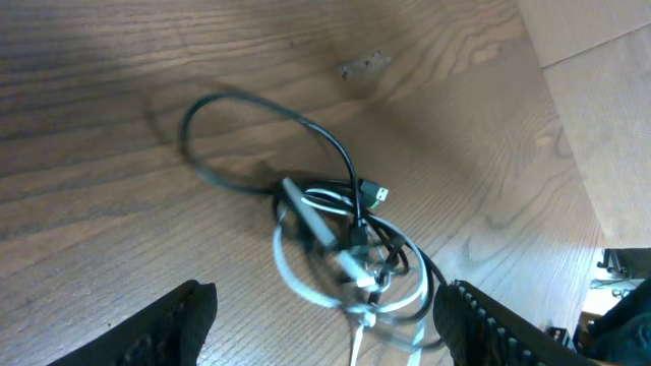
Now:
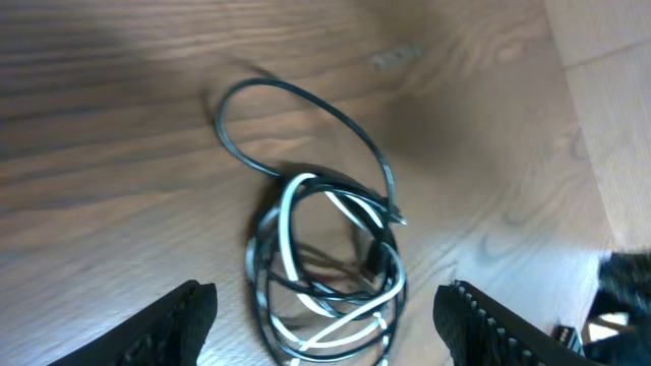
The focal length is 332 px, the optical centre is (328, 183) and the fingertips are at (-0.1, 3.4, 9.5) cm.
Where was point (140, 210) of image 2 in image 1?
[89, 237]
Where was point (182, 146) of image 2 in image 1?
[134, 168]
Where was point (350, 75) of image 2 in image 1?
[317, 86]
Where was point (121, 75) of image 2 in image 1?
[65, 98]
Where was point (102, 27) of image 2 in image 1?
[43, 50]
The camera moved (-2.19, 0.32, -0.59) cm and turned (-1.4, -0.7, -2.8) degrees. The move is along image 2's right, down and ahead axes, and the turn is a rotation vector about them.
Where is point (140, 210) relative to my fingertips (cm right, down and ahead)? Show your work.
Match in image 1: (89, 237)
Lens distortion: small
Corrected for the turn = (89, 237) rotated by (1.4, 0.7, 2.8) degrees = (94, 217)
Shift in x = 94 − 140 = -46 px
Pixels from centre = 94 − 328 = -234 px
Depth = (focal length × move right − pixels from centre × move ahead) / shift = (332 × (-2.19) − (-234) × (-0.59)) / (-46) = (-727.08 − 138.06) / (-46) = -865.14 / (-46) = 18.8 cm
Right of the camera = (x − centre x) × depth / focal length = (140 − 328) × 18.8 / 332 = -10.6 cm
Down from the camera = (y − centre y) × depth / focal length = (210 − 183) × 18.8 / 332 = 1.5 cm
Offset = (right, down, depth) − fingertips = (-10.6, 1.5, 18.8) − (-0.1, 3.4, 9.5) = (-10.5, -1.9, 9.3) cm
Would the fingertips close on that exact spot? no
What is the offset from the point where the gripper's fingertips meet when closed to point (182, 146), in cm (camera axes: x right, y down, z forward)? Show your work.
Match in image 1: (134, 168)
Lens distortion: small
Corrected for the turn = (134, 168) rotated by (1.4, 0.7, 2.8) degrees = (140, 151)
Shift in x = 140 − 182 = -42 px
Pixels from centre = 140 − 328 = -188 px
Depth = (focal length × move right − pixels from centre × move ahead) / shift = (332 × (-2.19) − (-188) × (-0.59)) / (-42) = (-727.08 − 110.92) / (-42) = -838 / (-42) = 20.0 cm
Right of the camera = (x − centre x) × depth / focal length = (182 − 328) × 20.0 / 332 = -8.8 cm
Down from the camera = (y − centre y) × depth / focal length = (146 − 183) × 20.0 / 332 = -2.2 cm
Offset = (right, down, depth) − fingertips = (-8.8, -2.2, 20.0) − (-0.1, 3.4, 9.5) = (-8.7, -5.6, 10.5) cm
Would the fingertips close on that exact spot? no
